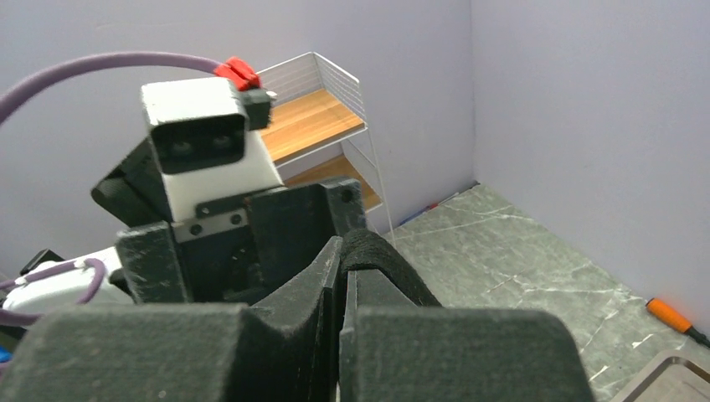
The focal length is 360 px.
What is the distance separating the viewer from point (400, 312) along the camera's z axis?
33 mm

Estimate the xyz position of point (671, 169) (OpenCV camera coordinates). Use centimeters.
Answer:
(46.4, -4.4, 53.7)

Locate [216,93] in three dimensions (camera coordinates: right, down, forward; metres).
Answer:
(-0.066, -0.048, 0.164)

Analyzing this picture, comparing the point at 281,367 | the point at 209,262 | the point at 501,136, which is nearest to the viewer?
the point at 281,367

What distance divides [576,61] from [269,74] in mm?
527

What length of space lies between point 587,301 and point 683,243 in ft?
0.65

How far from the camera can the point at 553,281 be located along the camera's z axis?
75.0cm

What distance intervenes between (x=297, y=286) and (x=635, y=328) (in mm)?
783

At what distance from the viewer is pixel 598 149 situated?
637 mm

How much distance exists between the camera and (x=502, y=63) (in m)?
0.75

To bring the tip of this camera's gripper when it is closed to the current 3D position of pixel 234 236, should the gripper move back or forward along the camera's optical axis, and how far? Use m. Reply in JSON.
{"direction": "forward", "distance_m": 0.042}

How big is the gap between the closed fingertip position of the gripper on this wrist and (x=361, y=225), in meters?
0.05

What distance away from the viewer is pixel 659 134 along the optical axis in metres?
0.53

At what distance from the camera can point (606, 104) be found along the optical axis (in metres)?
0.59

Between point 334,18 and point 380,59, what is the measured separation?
12.5 centimetres

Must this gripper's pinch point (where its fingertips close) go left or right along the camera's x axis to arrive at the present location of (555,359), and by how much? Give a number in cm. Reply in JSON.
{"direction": "right", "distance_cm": 2.2}

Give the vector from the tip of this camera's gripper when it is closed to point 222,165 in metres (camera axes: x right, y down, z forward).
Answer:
(-0.065, -0.036, 0.036)

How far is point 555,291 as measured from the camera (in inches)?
28.85

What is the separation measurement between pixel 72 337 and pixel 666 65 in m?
0.66

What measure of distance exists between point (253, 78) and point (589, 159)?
678 millimetres

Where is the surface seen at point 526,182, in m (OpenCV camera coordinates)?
(0.388, -0.040, 0.853)

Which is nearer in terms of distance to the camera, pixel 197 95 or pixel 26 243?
pixel 197 95

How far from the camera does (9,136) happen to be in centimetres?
54.6

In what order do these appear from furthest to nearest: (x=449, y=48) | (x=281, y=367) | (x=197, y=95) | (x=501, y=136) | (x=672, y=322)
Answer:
(x=501, y=136) > (x=449, y=48) > (x=672, y=322) > (x=197, y=95) > (x=281, y=367)

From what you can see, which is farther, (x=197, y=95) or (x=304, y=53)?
(x=304, y=53)

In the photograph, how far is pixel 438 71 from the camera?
0.81 metres

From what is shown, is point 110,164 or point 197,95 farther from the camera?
point 110,164
